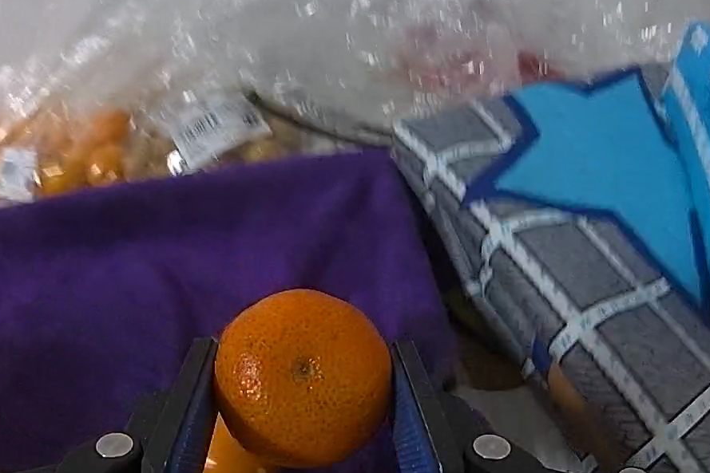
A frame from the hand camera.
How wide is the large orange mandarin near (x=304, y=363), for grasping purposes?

3.8 centimeters

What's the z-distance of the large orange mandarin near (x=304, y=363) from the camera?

10.0 centimeters

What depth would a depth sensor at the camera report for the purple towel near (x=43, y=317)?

22.6 centimeters

